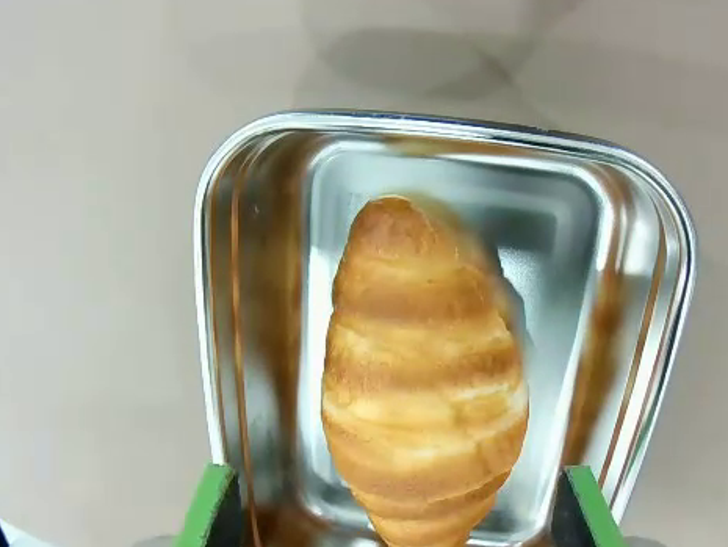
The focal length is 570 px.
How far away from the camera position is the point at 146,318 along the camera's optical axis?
231mm

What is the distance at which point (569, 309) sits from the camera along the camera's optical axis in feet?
0.587

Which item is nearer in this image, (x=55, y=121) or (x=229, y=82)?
(x=229, y=82)

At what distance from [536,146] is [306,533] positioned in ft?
0.597

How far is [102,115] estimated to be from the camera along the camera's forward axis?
202 millimetres

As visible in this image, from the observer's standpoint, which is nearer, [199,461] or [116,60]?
[116,60]

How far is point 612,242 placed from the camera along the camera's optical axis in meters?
0.165

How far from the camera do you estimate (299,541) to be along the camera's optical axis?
216 millimetres

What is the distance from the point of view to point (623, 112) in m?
0.157

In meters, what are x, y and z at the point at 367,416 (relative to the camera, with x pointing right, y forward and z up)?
(0.001, 0.166, -0.042)

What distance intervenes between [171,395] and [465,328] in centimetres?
14.9

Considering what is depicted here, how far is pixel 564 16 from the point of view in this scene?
15.2cm

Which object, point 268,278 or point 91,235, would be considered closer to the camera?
point 268,278

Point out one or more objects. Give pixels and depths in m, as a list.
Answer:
- small steel container (224, 218): 0.152 m
- golden croissant (425, 376): 0.161 m

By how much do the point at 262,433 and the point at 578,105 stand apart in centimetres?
15.2

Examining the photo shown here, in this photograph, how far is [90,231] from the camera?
223 mm

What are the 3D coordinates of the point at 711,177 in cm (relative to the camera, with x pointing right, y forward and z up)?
(11.1, 15.6, 3.2)

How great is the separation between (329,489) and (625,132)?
0.180 metres
